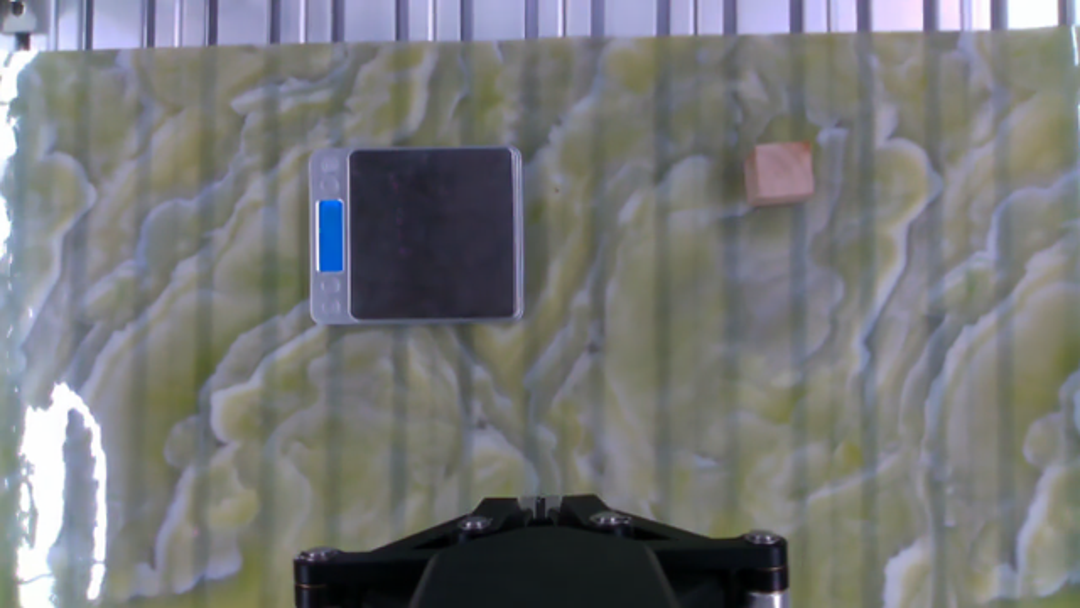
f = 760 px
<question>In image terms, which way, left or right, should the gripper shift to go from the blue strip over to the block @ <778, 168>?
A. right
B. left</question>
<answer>A</answer>
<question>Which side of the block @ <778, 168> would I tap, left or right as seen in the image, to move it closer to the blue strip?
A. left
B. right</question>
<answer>B</answer>
